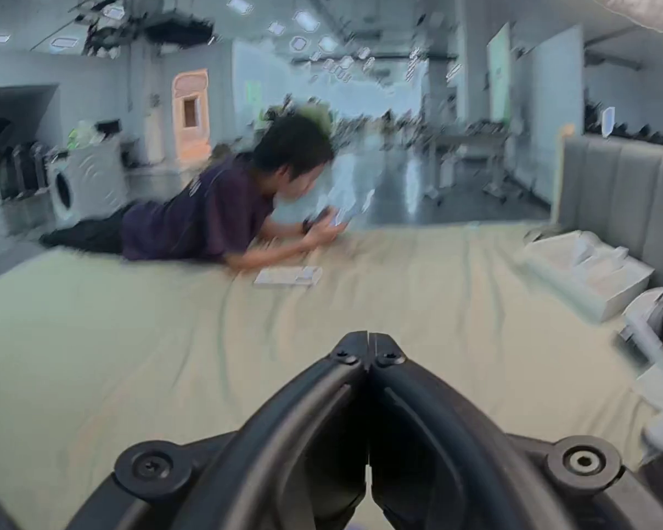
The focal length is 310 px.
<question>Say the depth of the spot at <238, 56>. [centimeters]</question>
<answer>589.0cm.</answer>
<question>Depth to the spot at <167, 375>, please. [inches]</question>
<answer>18.6in.</answer>
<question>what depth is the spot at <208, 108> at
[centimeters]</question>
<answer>635.2cm.</answer>
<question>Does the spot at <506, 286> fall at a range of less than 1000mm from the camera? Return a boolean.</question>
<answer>True</answer>
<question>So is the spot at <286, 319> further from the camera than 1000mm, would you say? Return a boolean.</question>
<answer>False</answer>
